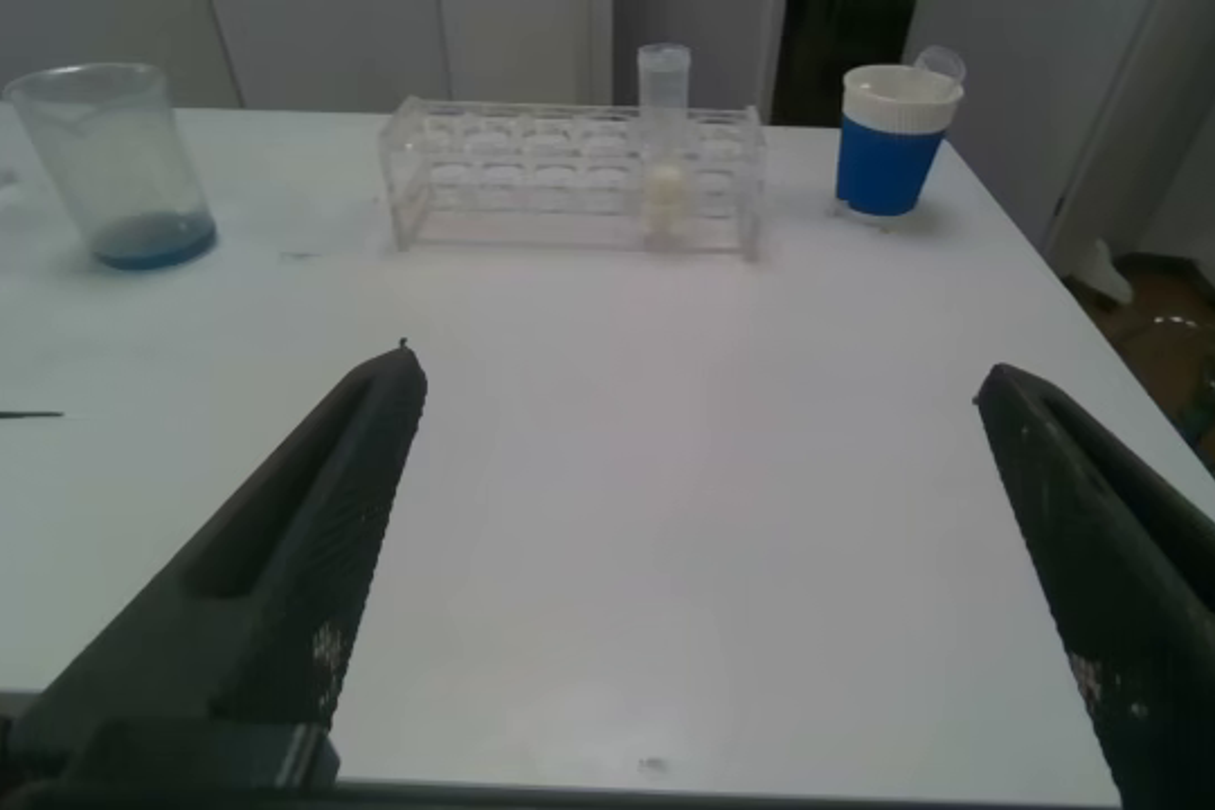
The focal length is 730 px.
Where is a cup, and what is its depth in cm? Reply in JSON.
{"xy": [93, 109], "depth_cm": 39.1}
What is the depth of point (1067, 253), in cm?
167.2
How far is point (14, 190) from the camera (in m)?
0.536
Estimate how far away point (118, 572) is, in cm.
28.8
